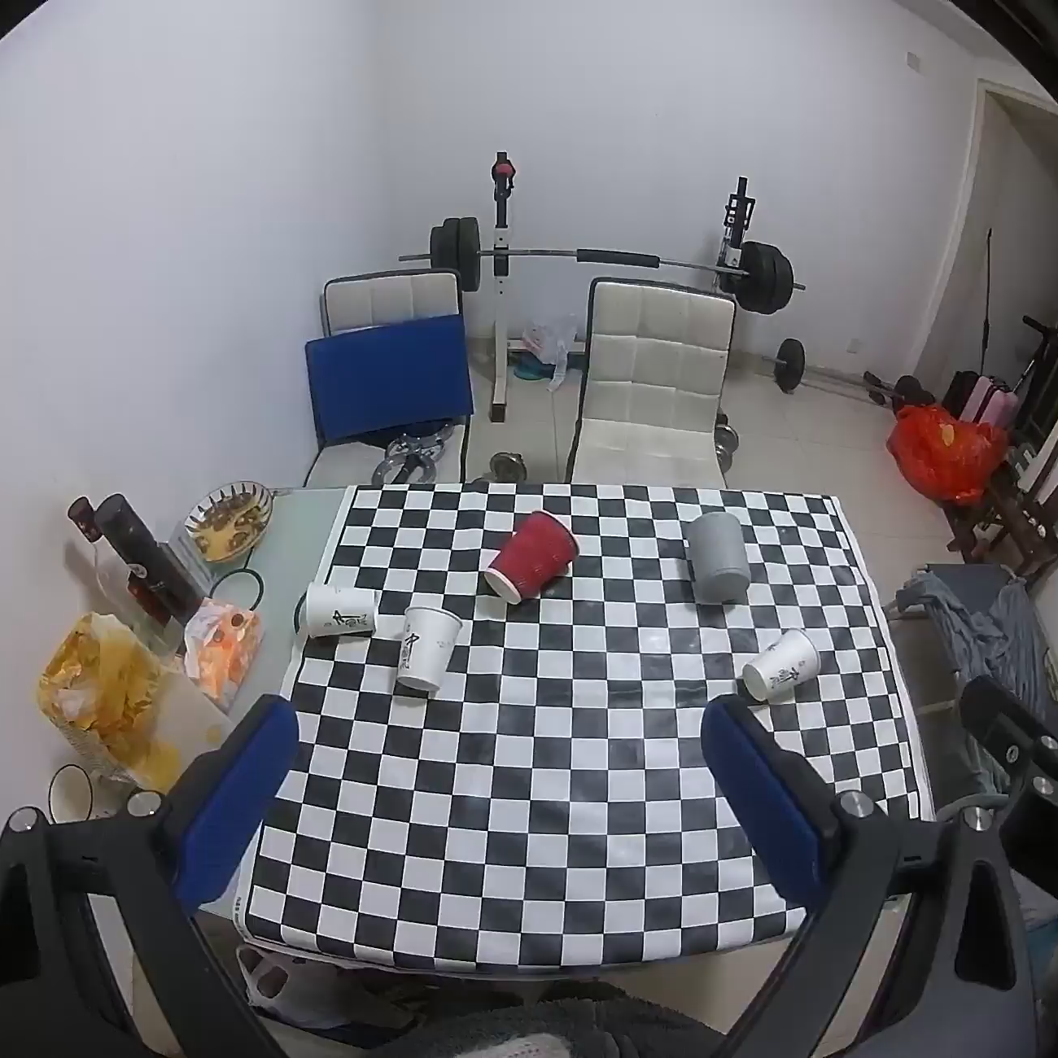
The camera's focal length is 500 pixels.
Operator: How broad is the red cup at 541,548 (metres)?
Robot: roughly 0.080 metres
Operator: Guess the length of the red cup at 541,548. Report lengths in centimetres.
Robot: roughly 12.7 centimetres
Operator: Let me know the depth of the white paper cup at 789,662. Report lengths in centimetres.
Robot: roughly 54.9 centimetres
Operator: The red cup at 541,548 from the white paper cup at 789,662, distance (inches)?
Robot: roughly 14.4 inches
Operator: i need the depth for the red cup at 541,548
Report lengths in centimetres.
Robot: roughly 66.7 centimetres
